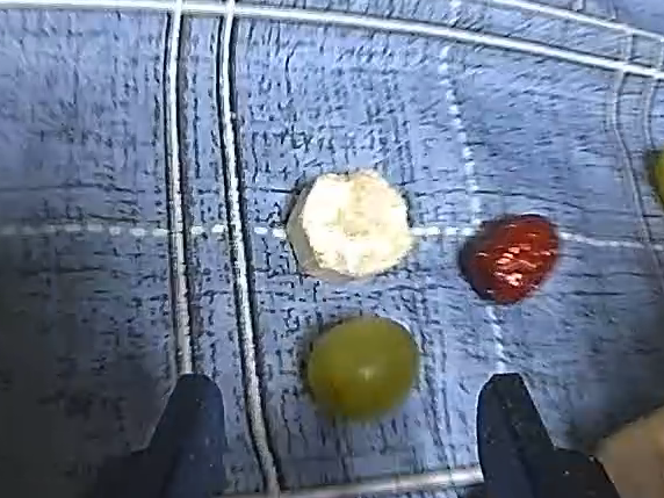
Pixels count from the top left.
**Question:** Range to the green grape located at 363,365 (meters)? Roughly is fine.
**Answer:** about 0.16 m

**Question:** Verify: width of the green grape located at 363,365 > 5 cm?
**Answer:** no

